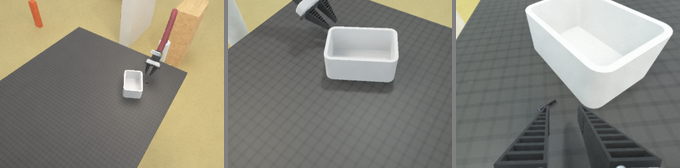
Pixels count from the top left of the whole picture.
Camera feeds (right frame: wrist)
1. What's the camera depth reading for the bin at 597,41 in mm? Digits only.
268
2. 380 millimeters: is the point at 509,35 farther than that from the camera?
no
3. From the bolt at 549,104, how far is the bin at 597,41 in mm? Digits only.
155
